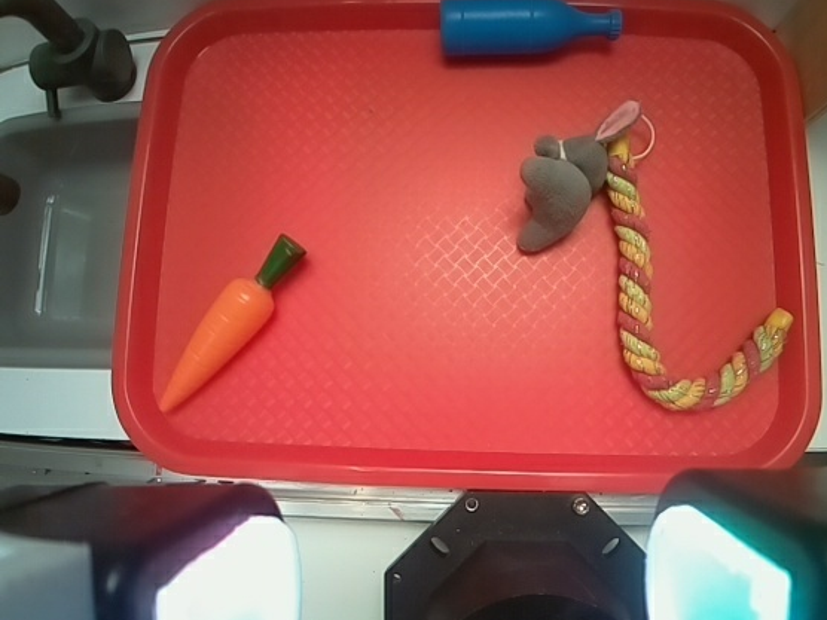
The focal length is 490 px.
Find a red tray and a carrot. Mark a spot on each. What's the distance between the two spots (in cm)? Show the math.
Red tray: pixel (446, 439), depth ≈ 32.8 cm
Carrot: pixel (225, 333), depth ≈ 31.7 cm
Difference across the image ≈ 16.1 cm
Depth difference = 32.8 − 31.7 = 1.1 cm
Total distance = √(difference across the image² + depth difference²) = √(16.1² + 1.1²) = 16.1 cm
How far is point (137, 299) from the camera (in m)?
0.326
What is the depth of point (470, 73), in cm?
35.0
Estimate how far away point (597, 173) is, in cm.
32.2
